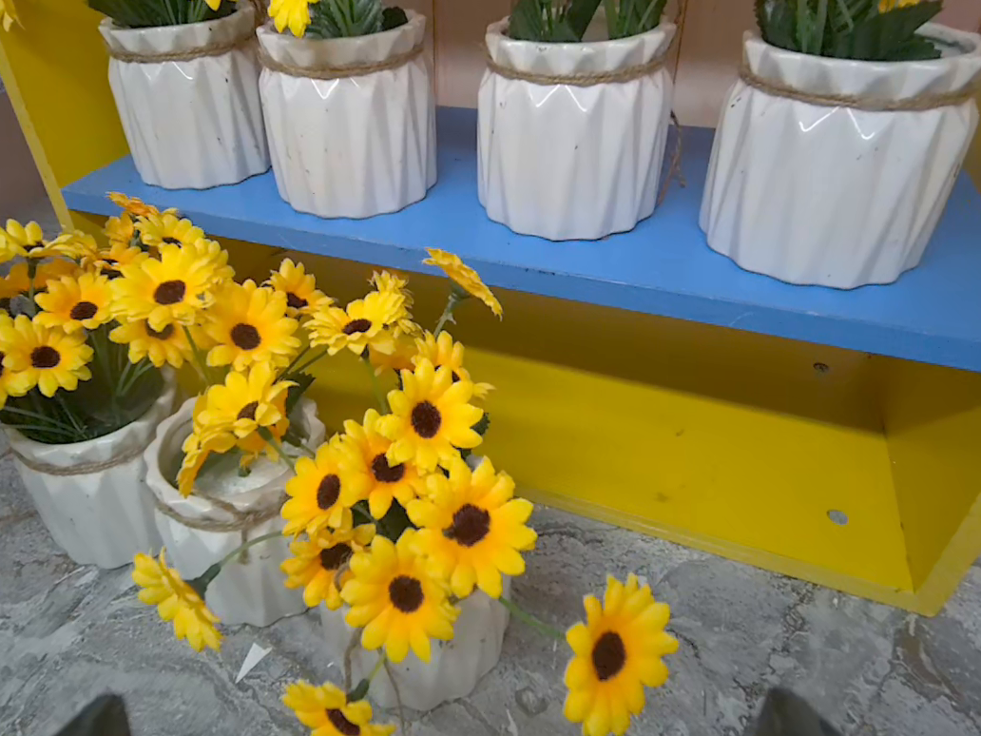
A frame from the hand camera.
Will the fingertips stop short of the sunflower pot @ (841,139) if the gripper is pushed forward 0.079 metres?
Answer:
yes
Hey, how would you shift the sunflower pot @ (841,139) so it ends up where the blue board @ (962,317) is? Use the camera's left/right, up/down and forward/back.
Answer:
right: 0.054 metres / down: 0.062 metres / forward: 0.011 metres
